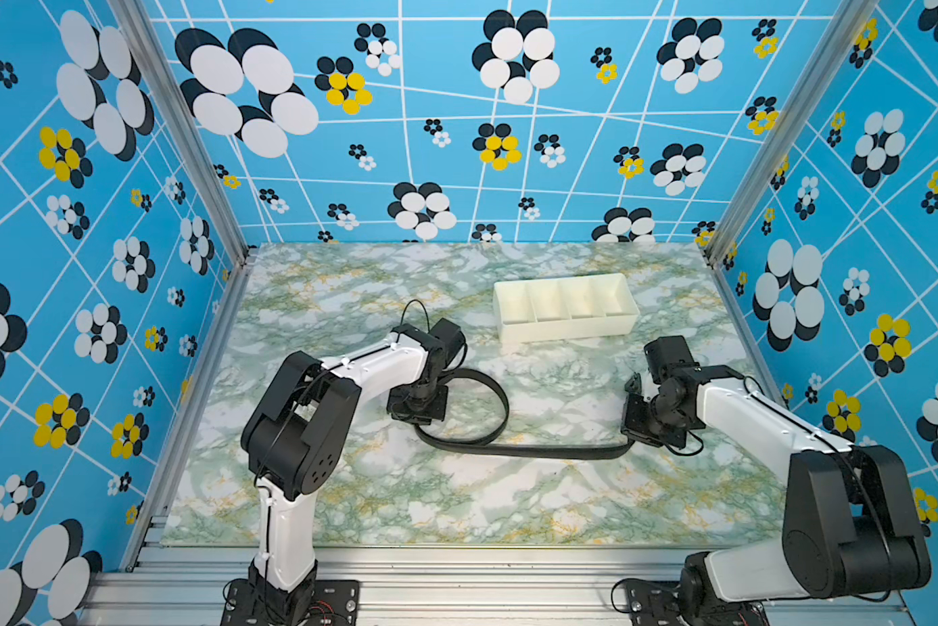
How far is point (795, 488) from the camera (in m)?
0.463
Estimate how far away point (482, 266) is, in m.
1.210
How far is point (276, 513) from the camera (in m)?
0.561
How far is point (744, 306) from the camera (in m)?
1.160
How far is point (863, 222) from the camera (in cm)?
83.1
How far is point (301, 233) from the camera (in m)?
1.234
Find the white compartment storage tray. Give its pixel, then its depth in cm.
(573, 306), 111.9 cm
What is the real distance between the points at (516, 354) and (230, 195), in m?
0.740
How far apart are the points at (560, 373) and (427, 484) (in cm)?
34.6
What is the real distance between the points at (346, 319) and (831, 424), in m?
0.953
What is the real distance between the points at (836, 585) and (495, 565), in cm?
50.4
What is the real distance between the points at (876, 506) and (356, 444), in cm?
73.2
